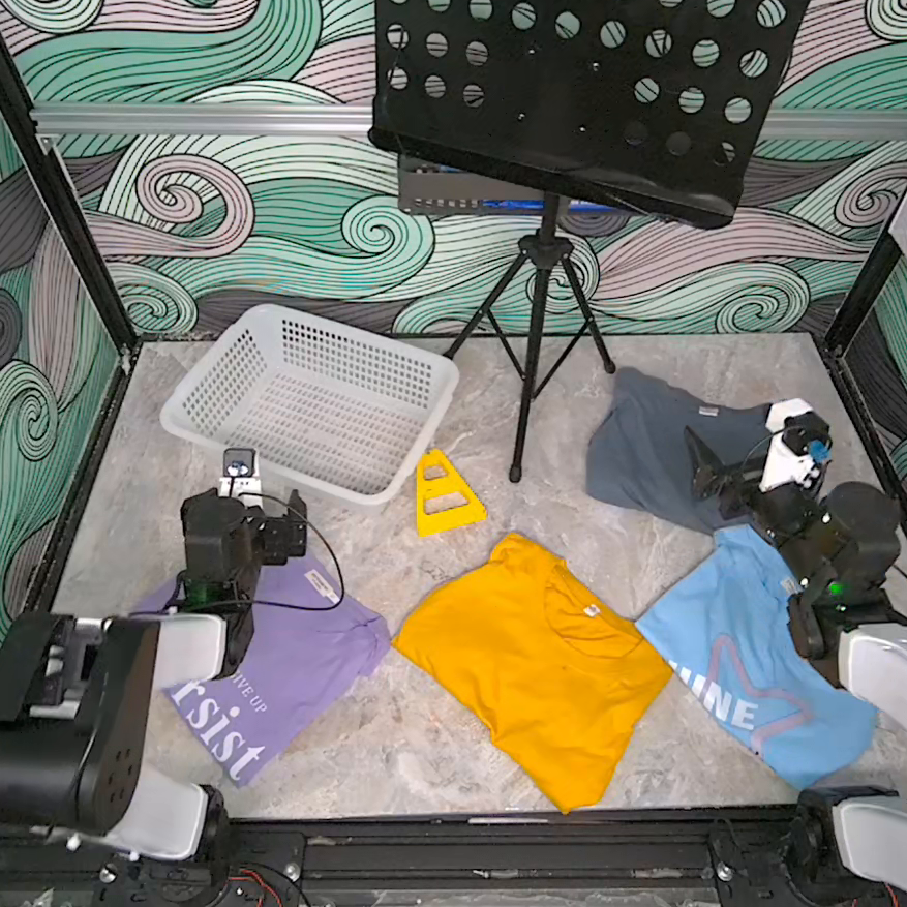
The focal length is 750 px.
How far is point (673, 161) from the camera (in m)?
0.746
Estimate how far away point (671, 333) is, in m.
1.275
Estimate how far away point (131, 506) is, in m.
1.034
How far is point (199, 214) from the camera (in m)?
1.105
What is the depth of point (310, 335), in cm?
113.3
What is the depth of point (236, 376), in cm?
111.6
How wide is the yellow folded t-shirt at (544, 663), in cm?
27.5
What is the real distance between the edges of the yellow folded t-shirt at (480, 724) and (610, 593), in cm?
23.0
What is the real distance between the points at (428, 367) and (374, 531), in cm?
24.2
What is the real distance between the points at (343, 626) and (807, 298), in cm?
89.7
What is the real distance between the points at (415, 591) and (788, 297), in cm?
77.3
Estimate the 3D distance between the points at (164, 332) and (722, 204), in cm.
91.5
